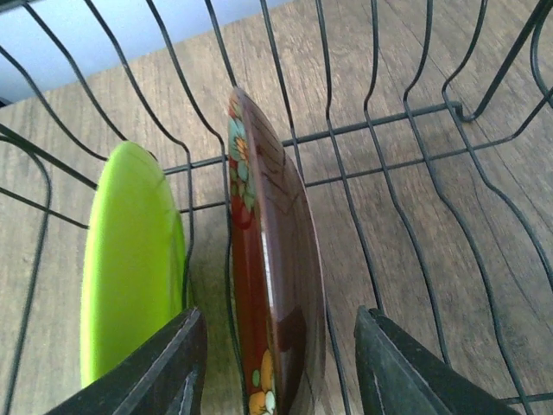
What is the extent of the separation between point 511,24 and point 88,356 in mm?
356

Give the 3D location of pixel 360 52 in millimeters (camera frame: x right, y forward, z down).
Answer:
(75, 293, -136)

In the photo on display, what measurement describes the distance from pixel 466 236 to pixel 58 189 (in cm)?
33.1

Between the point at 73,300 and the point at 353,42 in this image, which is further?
the point at 353,42

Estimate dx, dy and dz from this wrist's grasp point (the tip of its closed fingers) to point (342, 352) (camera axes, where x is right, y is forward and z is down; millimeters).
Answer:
(38, 101, 50)

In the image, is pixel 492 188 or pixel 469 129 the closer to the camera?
pixel 492 188

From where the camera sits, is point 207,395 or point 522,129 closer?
point 207,395

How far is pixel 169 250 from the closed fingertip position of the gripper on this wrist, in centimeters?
6.0

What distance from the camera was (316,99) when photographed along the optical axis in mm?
281

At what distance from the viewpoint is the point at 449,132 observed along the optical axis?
0.242 meters

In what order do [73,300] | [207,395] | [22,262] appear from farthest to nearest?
[22,262]
[73,300]
[207,395]

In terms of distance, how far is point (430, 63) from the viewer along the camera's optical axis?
0.272m

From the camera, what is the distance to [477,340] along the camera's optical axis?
0.604 ft

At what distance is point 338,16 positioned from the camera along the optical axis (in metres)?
0.319

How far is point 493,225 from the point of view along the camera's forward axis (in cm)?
20.8

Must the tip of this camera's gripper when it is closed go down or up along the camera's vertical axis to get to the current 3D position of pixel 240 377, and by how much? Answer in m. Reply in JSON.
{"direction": "down", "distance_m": 0.067}

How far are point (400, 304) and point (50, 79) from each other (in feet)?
1.572

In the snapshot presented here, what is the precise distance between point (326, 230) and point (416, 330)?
81 millimetres

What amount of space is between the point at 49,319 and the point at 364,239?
0.775ft

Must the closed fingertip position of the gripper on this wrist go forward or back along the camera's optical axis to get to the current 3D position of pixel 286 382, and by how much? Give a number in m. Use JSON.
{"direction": "back", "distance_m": 0.018}

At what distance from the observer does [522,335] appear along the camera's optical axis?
0.592 feet

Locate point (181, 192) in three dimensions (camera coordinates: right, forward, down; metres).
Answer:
(-0.075, 0.270, -0.012)

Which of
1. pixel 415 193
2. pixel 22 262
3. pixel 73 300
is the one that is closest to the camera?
pixel 415 193

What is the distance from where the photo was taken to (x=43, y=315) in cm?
25.1

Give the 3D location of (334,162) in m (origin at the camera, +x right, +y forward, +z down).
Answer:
(0.045, 0.252, -0.034)

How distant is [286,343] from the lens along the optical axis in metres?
0.078

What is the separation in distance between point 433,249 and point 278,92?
180mm
